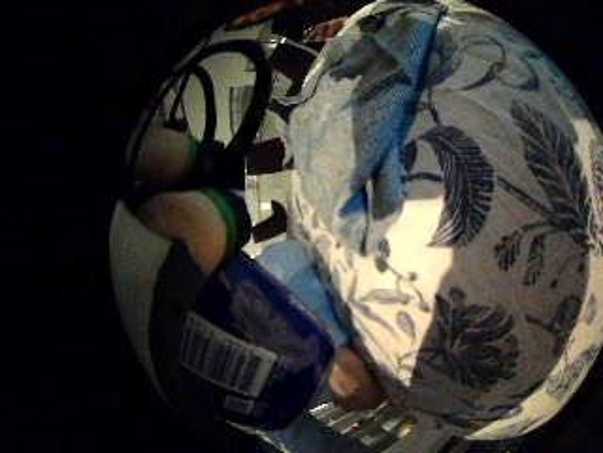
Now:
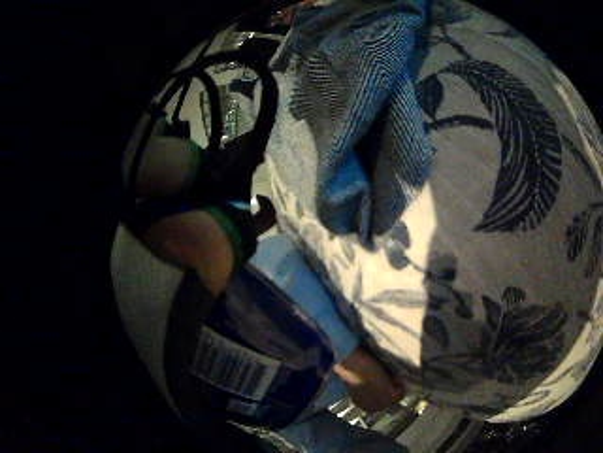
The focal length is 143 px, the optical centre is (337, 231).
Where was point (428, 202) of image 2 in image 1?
[401, 226]
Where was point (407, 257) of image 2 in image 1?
[388, 263]
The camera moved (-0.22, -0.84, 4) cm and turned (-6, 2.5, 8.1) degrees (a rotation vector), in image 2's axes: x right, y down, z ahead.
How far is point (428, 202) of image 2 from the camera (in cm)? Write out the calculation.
Match in image 1: (401, 226)
Lens distortion: too large to triangulate
Depth ≈ 7.1 cm
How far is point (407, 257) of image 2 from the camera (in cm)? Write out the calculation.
Match in image 1: (388, 263)
Lens distortion: too large to triangulate
Depth ≈ 9.3 cm
